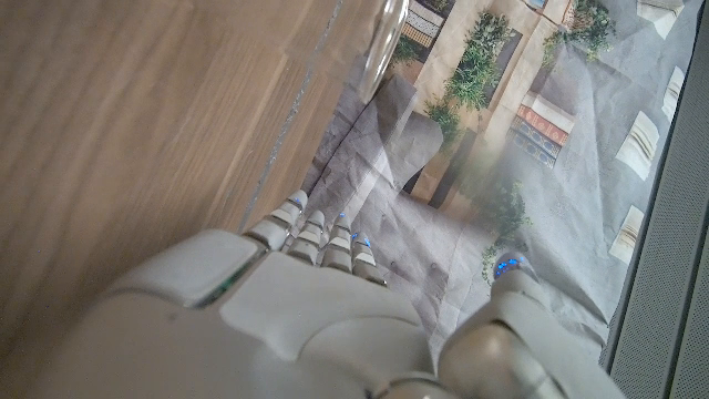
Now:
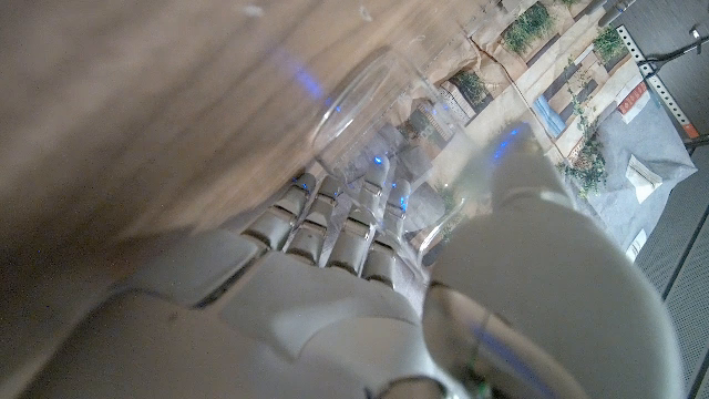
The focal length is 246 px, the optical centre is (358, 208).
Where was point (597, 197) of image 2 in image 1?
[610, 52]
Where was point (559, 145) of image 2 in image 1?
[549, 13]
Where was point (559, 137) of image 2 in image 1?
[546, 5]
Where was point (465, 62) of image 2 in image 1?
out of view
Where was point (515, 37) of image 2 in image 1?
out of view
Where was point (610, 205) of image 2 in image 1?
[629, 54]
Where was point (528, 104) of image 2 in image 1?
out of view
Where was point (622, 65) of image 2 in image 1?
out of view
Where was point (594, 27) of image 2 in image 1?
out of view
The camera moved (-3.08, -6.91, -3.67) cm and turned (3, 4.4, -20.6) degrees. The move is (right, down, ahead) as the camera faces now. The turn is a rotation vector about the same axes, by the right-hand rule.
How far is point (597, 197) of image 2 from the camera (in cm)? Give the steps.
In image 1: (610, 52)
Lens distortion: small, but non-square pixels can throw off triangulation
Depth ≈ 77.3 cm
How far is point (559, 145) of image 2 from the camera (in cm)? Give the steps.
In image 1: (549, 13)
Lens distortion: small, but non-square pixels can throw off triangulation
Depth ≈ 77.6 cm
